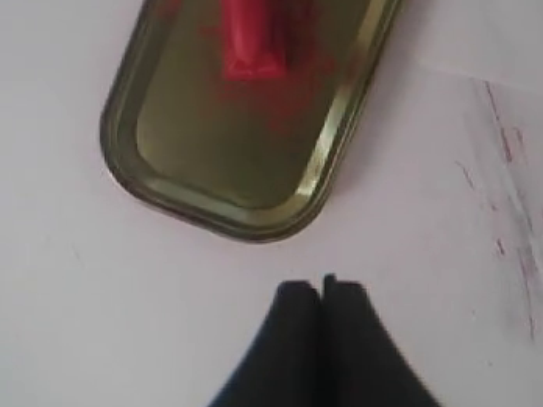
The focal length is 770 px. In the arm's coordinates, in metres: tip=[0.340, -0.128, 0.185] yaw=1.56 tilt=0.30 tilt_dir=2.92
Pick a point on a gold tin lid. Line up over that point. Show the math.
Gold tin lid: at (234, 156)
Where the gripper would land: (284, 191)
Offset right in the picture ~ -0.018 m
Offset up in the picture ~ 0.013 m
Picture right, in the arm's axes = (cos(yaw), sin(yaw)) = (cos(1.56), sin(1.56)) = (0.011, 1.000)
Picture up, in the arm's axes = (-sin(yaw), cos(yaw)) = (-1.000, 0.011)
Move = offset right * picture right + offset up * picture up = -0.018 * (0.011, 1.000) + 0.013 * (-1.000, 0.011) = (-0.013, -0.018) m
Target = tip + move = (0.340, -0.128) + (-0.013, -0.018) = (0.327, -0.146) m
Length of the move = sqrt((-0.013)**2 + (-0.018)**2) = 0.022 m
Lined up before the move (within 0.02 m)? 0.022 >= 0.02, so no
